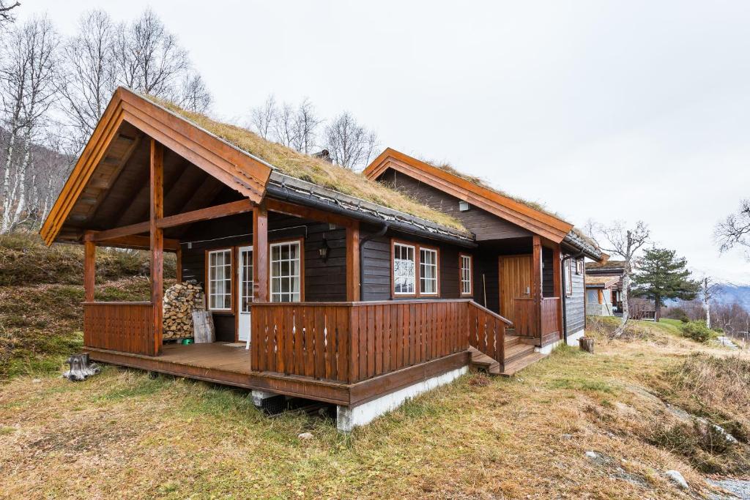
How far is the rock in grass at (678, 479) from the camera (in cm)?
365.2
